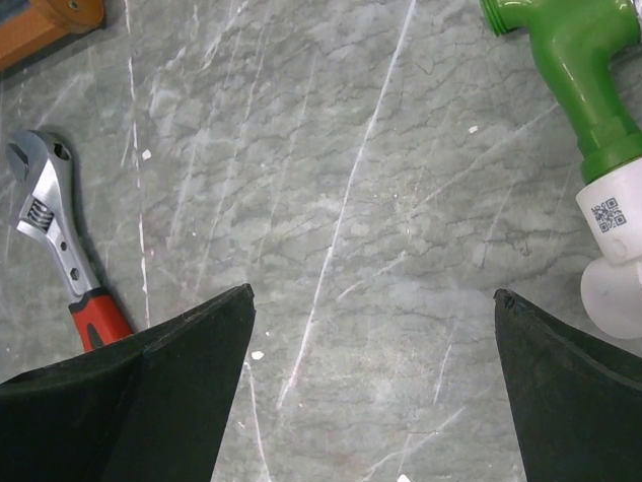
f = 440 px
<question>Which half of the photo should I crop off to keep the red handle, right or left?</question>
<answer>right</answer>
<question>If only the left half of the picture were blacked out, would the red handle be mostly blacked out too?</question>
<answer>yes</answer>
